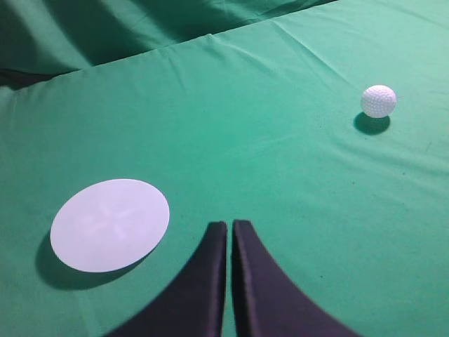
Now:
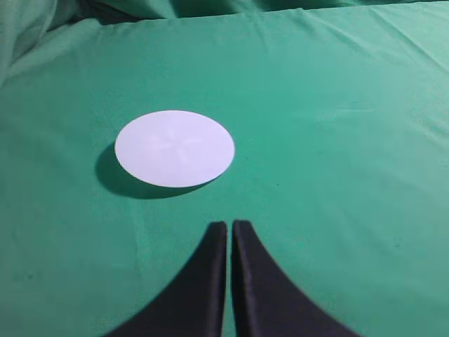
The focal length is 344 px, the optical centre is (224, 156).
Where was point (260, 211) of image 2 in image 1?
hidden
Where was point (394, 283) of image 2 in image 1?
hidden
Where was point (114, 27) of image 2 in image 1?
[28, 90]
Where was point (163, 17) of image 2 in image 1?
[77, 68]
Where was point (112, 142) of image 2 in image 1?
[47, 233]
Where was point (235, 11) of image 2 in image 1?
[148, 48]
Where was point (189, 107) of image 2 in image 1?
[118, 171]
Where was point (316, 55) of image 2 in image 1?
[231, 86]
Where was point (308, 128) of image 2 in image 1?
[233, 170]
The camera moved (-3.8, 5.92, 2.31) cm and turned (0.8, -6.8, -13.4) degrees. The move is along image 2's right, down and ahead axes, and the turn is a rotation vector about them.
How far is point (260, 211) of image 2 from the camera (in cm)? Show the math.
Same point in image 1: hidden, so can't triangulate
Depth by eye ~ 28.9 cm
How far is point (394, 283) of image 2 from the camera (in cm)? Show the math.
Same point in image 1: hidden, so can't triangulate
Depth by eye ~ 23.7 cm
